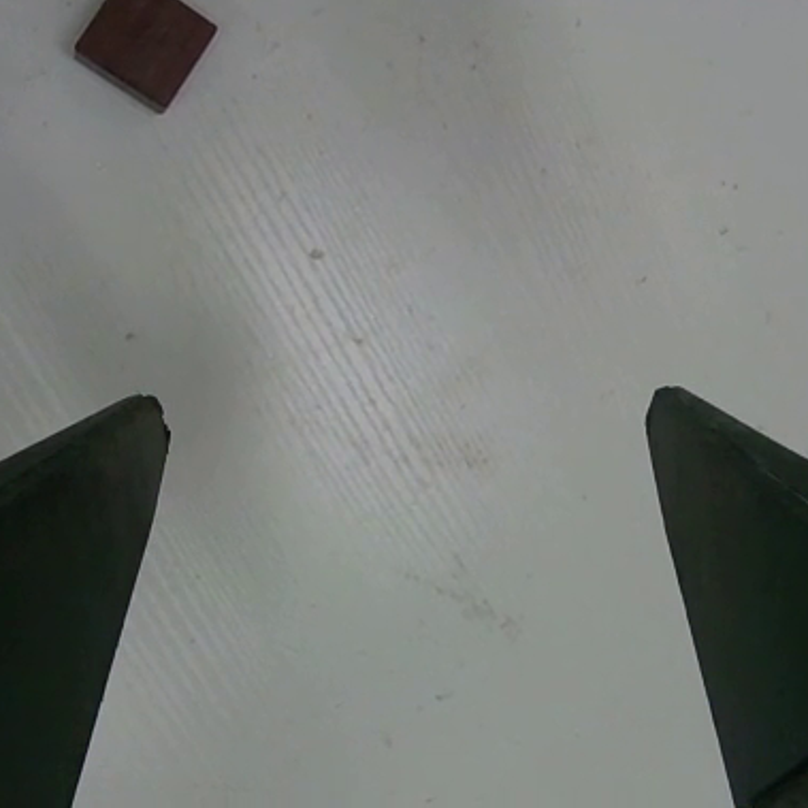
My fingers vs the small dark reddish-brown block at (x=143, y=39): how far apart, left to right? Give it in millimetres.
left 78 millimetres

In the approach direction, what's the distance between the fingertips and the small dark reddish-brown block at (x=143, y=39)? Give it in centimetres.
~13.2 centimetres

